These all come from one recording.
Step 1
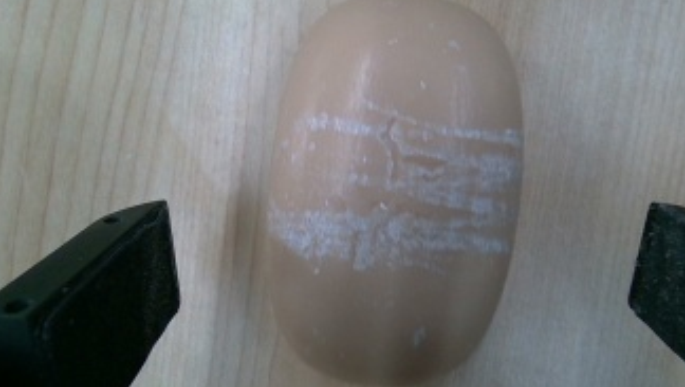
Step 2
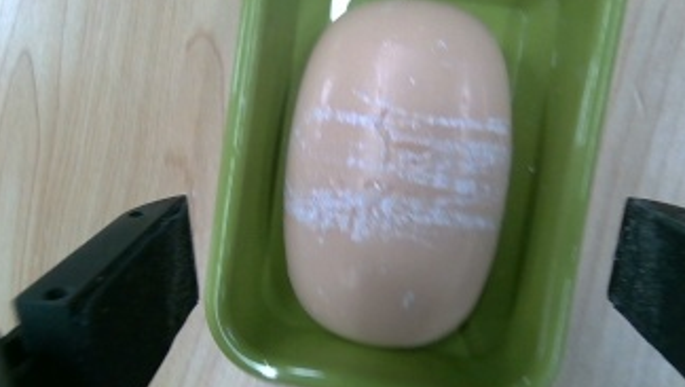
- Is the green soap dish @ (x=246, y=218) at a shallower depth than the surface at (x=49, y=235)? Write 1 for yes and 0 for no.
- 1
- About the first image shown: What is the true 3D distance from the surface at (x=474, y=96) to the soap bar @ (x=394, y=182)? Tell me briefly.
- Looks like 2.5 centimetres.
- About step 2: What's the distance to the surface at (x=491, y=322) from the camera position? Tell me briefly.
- Its depth is about 12.8 centimetres.
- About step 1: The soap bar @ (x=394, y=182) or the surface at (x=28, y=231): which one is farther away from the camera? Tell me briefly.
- That's the surface at (x=28, y=231).
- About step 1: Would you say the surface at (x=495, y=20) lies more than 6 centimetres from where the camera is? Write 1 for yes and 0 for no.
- 1
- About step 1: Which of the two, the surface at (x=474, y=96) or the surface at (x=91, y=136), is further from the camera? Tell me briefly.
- The surface at (x=91, y=136) is further away.
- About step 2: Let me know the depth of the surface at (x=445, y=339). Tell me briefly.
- That's 12.9 centimetres.
